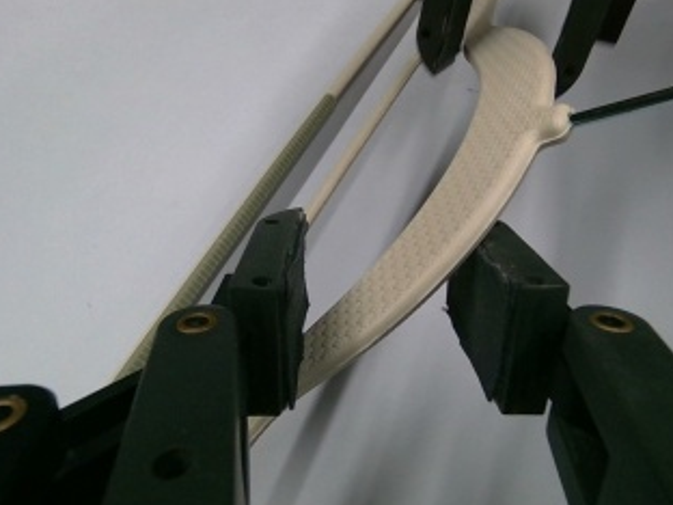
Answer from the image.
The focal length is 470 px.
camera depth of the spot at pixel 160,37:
272 mm
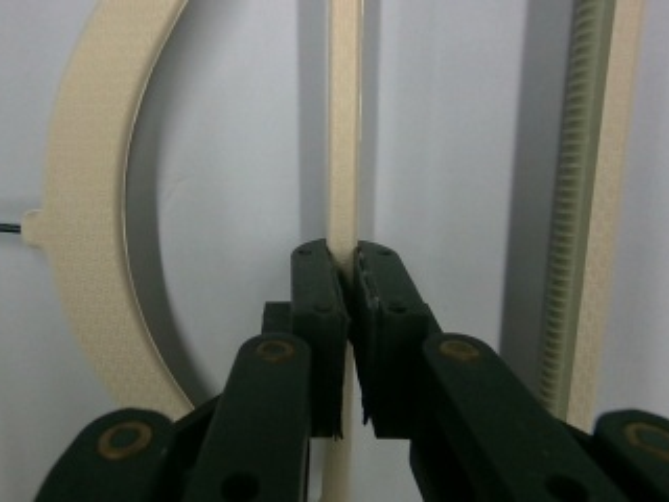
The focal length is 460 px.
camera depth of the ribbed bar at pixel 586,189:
88 mm
